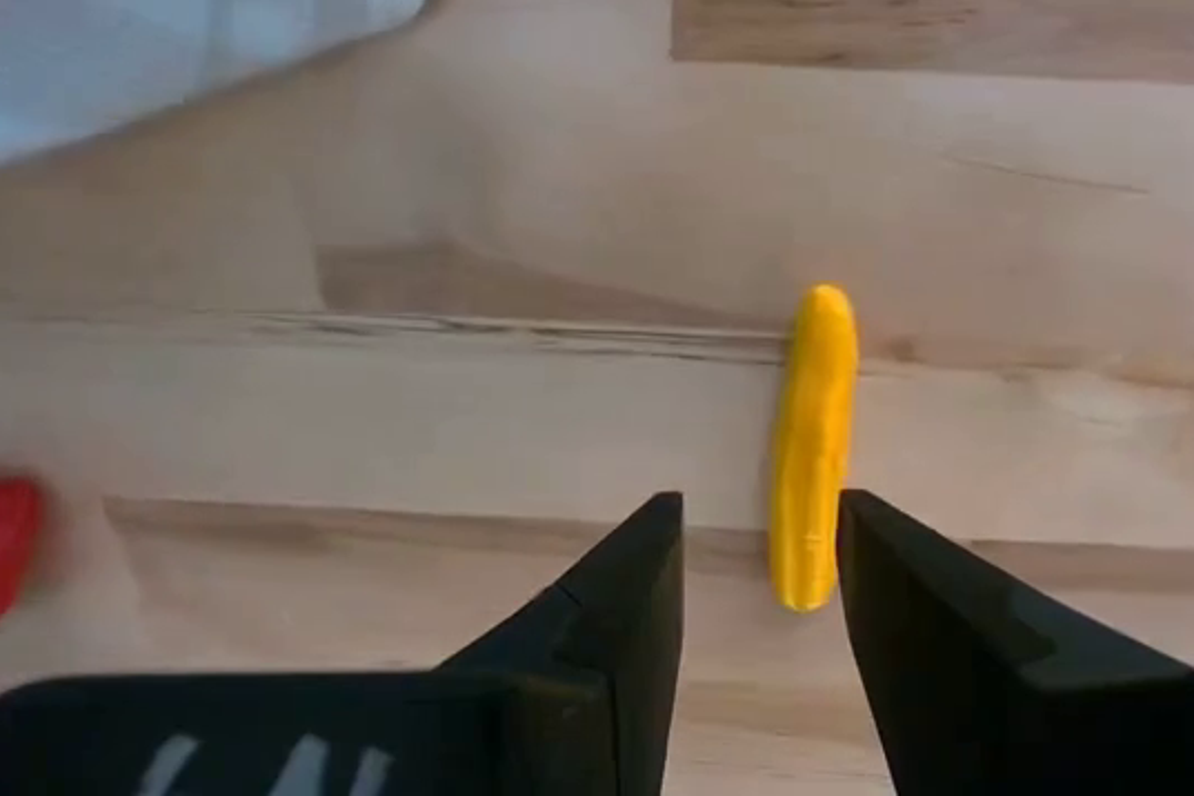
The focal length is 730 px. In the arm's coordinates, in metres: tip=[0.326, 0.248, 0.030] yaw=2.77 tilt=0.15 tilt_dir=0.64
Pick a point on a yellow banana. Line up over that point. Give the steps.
Yellow banana: at (812, 421)
Going straight down, the gripper lands at: (771, 424)
Error right in the image ~ 0.008 m
Error up in the image ~ 0.002 m
Image right, in the arm's axes = (cos(yaw), sin(yaw)) = (cos(2.77), sin(2.77)) = (-0.932, 0.363)
Image up, in the arm's axes = (-sin(yaw), cos(yaw)) = (-0.363, -0.932)
Move = error right * image right + error up * image up = 0.008 * (-0.932, 0.363) + 0.002 * (-0.363, -0.932) = (-0.008, 0.001) m
Goal = tip + move = (0.326, 0.248) + (-0.008, 0.001) = (0.318, 0.249) m
Distance to move = sqrt((-0.008)**2 + 0.001**2) = 0.008 m
Already lined up (within 0.02 m)? 0.008 < 0.02, so yes
